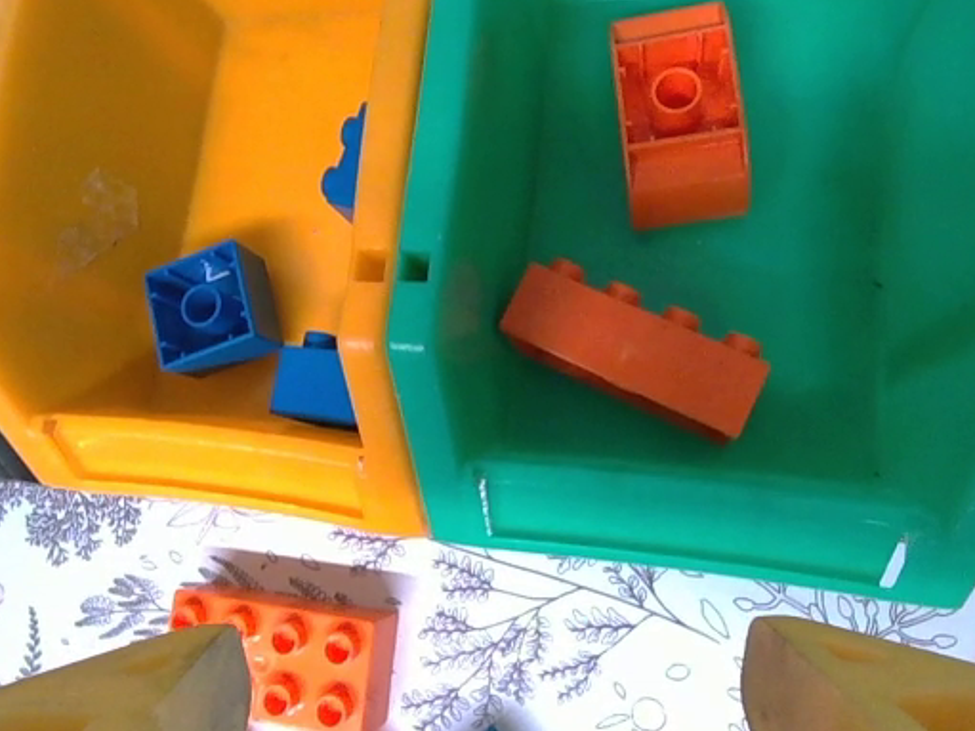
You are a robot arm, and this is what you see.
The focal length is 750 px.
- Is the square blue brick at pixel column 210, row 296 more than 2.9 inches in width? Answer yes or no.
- no
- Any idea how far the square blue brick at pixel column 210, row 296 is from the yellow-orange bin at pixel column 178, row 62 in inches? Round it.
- 3 inches
